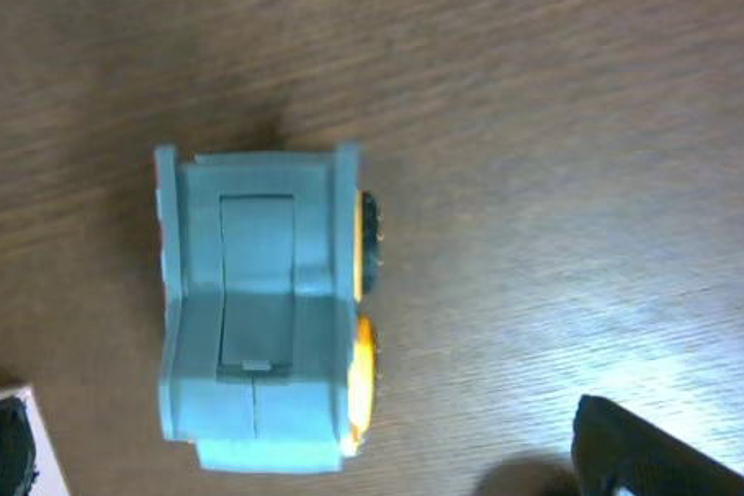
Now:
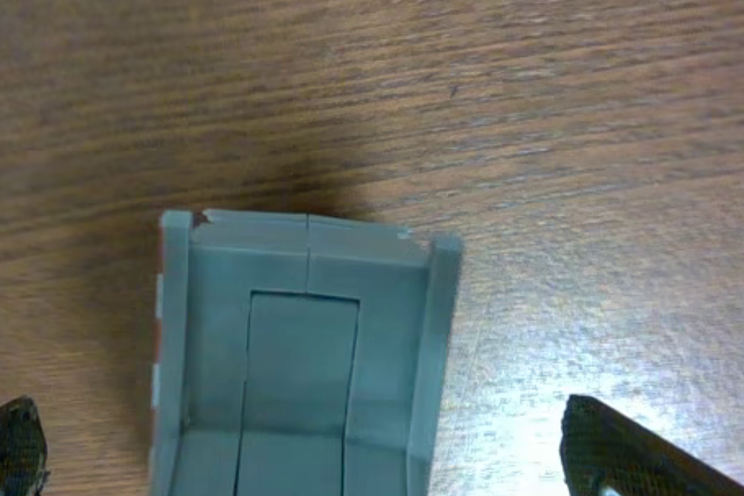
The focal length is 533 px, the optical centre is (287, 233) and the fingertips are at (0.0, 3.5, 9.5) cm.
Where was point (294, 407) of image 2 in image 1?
[258, 275]
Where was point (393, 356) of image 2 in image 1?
[318, 231]
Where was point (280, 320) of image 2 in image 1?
[242, 215]
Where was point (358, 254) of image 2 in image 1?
[290, 164]
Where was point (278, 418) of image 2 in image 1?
[248, 284]
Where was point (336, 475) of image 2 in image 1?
[288, 317]
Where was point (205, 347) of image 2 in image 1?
[192, 238]
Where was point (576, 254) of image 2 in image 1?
[503, 169]
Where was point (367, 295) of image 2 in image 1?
[297, 191]
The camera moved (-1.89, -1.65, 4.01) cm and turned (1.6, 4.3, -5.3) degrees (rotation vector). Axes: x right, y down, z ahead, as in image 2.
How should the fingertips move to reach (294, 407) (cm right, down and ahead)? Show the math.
Same point in image 1: (258, 275)
Lens distortion: small
With the camera's turn undone = (258, 275) rotated by (-1.6, -4.3, 5.3) degrees = (213, 286)
Shift in y = 286 - 407 = -121 px
Pixels from centre = 286 - 233 = 53 px
Depth = (focal length * move down - pixels from centre * move ahead) / shift = (533 * (-1.65) - 53 * 4.01) / (-121) = (-879.45 - 212.53) / (-121) = -1091.98 / (-121) = 9.0 cm
Right of the camera = (x - centre x) * depth / focal length = (294 - 287) * 9.0 / 533 = 0.1 cm
Down from the camera = (y - centre y) * depth / focal length = (407 - 233) * 9.0 / 533 = 2.9 cm
From the fingertips = (right, down, depth) - fingertips = (0.1, 2.9, 9.0) - (0.0, 3.5, 9.5) = (0.1, -0.6, -0.5) cm
Would closing now pinch that exact spot? yes
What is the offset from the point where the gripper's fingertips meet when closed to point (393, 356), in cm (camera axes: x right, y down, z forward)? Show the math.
Same point in image 1: (318, 231)
Lens distortion: small
With the camera's turn undone = (318, 231) rotated by (-1.6, -4.3, 5.3) degrees = (277, 247)
Shift in x = 277 - 393 = -116 px
Pixels from centre = 277 - 287 = -10 px
Depth = (focal length * move right - pixels from centre * move ahead) / shift = (533 * (-1.89) - (-10) * 4.01) / (-116) = (-1007.37 - (-40.1)) / (-116) = -967.27 / (-116) = 8.3 cm
Right of the camera = (x - centre x) * depth / focal length = (393 - 287) * 8.3 / 533 = 1.7 cm
Down from the camera = (y - centre y) * depth / focal length = (356 - 233) * 8.3 / 533 = 1.9 cm
From the fingertips = (right, down, depth) - fingertips = (1.7, 1.9, 8.3) - (0.0, 3.5, 9.5) = (1.7, -1.6, -1.2) cm
Would closing now pinch that exact spot? no
